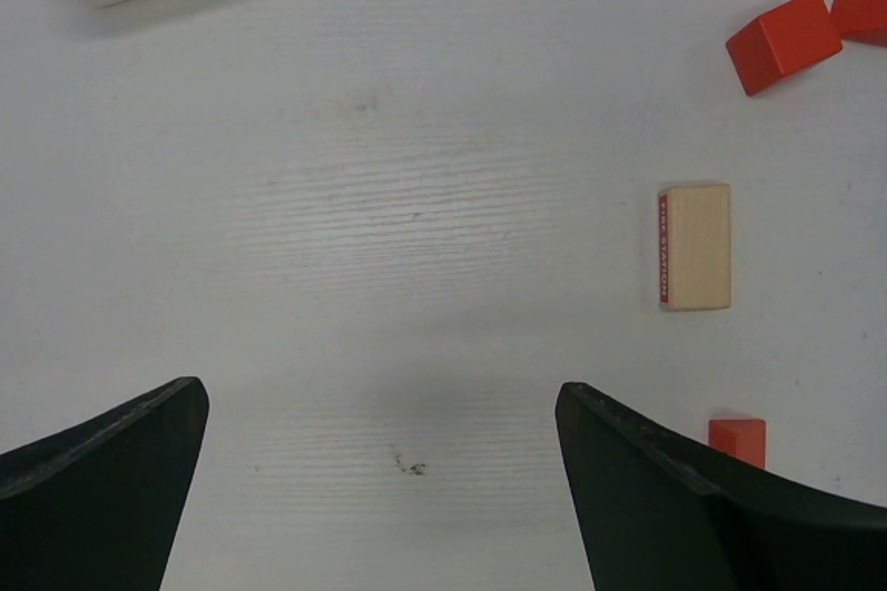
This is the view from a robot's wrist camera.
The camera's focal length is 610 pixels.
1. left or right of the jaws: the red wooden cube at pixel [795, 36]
The answer is right.
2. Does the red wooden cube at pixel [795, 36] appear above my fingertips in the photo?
Yes.
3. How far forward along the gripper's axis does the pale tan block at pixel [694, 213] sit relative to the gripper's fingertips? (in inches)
5.5 in more.
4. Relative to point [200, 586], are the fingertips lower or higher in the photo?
In the photo, the fingertips appear higher than point [200, 586].
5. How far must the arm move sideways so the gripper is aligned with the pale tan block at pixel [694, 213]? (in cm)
Estimate: 14.2 cm to the right.
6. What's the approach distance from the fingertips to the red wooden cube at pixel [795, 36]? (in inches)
About 7.1 in.
